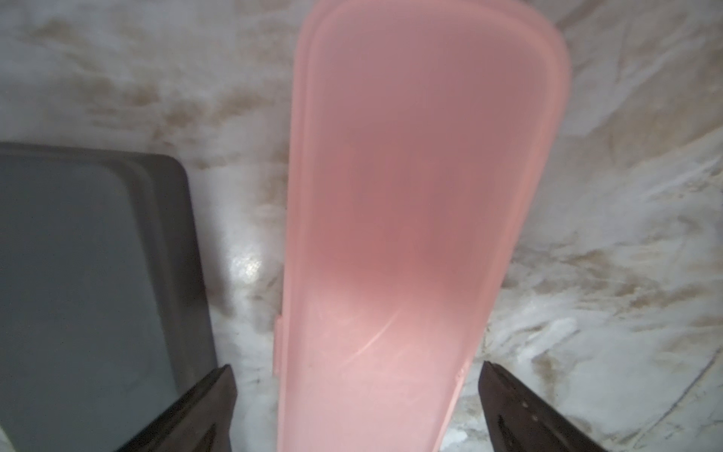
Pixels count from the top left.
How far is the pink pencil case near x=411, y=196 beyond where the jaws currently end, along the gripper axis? 0.9 inches
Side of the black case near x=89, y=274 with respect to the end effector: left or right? left
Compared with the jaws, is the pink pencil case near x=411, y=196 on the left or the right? right
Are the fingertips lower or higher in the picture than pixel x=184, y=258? lower
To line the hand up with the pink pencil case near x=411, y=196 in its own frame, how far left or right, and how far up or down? right: 0.8 inches and up: 2.3 inches
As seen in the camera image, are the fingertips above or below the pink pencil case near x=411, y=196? below
